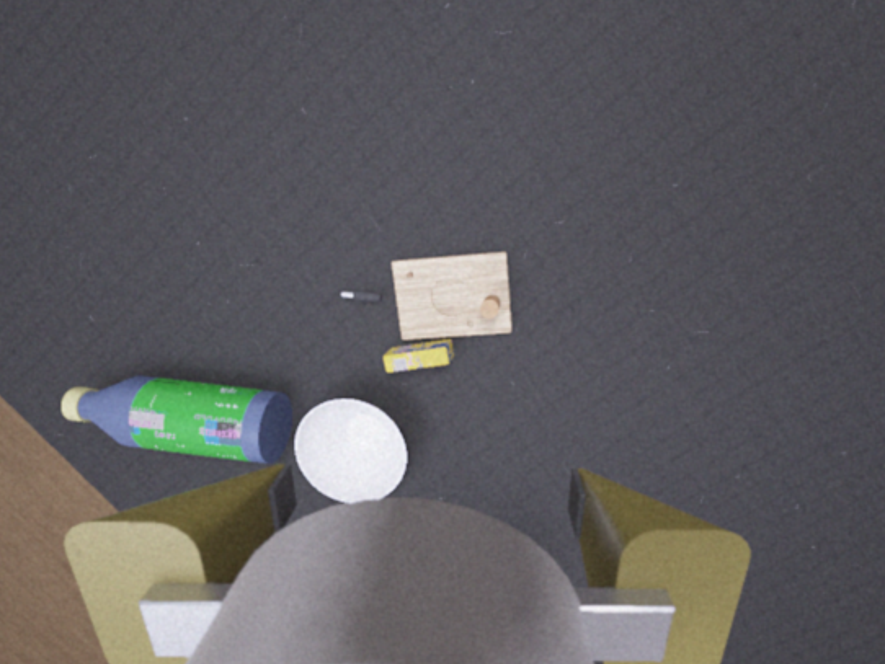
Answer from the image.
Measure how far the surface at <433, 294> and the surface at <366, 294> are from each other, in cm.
Approximately 6 centimetres
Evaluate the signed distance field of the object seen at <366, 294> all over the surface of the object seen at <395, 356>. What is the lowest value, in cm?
Approximately 4 centimetres
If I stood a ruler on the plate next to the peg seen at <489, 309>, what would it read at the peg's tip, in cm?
Approximately 3 centimetres
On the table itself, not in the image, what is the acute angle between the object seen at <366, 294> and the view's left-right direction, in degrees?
Approximately 4 degrees
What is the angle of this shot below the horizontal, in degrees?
Approximately 75 degrees
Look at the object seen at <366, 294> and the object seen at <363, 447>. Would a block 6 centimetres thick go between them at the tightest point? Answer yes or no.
Yes
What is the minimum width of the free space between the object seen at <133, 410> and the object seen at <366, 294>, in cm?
Approximately 10 centimetres
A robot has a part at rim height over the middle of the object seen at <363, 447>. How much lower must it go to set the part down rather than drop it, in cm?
Approximately 4 centimetres
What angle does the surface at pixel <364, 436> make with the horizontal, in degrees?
Approximately 0 degrees
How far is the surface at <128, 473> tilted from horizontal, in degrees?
Approximately 0 degrees
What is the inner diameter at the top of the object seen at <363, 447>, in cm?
Approximately 9 centimetres
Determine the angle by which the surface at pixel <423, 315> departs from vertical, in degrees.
Approximately 90 degrees
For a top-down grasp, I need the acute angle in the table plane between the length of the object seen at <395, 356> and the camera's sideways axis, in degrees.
Approximately 10 degrees
